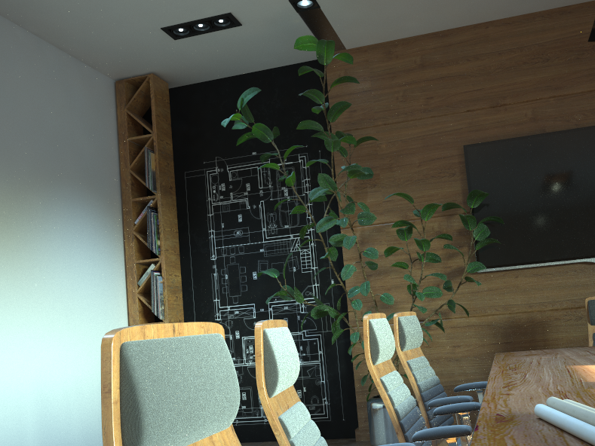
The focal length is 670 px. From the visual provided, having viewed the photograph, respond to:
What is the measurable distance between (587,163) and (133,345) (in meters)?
5.46

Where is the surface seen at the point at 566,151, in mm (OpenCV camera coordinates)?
(2332, -623, 5748)

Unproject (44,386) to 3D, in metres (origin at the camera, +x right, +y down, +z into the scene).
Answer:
(-1.98, 1.29, 5.27)

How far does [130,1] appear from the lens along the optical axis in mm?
5340

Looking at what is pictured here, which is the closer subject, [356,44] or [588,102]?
[588,102]

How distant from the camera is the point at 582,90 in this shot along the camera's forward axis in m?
5.84

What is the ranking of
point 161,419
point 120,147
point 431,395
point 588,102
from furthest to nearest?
point 120,147 > point 588,102 > point 431,395 > point 161,419

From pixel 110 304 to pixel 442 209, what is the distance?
3187 mm

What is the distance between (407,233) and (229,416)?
14.8 ft

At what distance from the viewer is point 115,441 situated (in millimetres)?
958

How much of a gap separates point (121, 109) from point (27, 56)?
1261 mm

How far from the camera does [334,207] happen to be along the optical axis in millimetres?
6504

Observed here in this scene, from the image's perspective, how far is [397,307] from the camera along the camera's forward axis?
6102 millimetres

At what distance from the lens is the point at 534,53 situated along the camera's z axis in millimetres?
6004

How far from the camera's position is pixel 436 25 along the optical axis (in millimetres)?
6167

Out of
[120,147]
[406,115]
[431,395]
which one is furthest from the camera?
[120,147]

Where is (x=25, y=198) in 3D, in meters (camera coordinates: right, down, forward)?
(-2.15, -0.19, 5.37)

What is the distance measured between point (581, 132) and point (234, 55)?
3.24 metres

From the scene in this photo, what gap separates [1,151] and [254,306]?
2695mm

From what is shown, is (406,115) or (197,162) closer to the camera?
(406,115)

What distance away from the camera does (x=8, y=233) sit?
202 inches

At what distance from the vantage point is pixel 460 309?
5.93m

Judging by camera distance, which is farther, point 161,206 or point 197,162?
point 197,162
